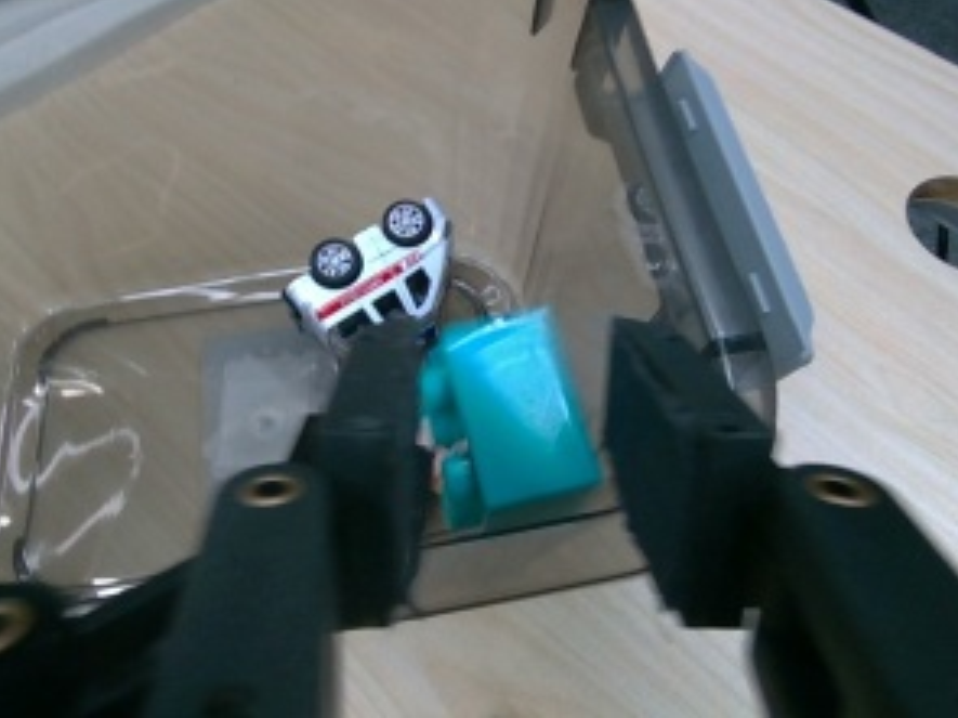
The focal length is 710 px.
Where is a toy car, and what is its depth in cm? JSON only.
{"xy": [368, 271], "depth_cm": 23.3}
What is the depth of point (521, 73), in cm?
20.7
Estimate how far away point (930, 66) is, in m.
0.335
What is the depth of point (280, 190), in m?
0.271
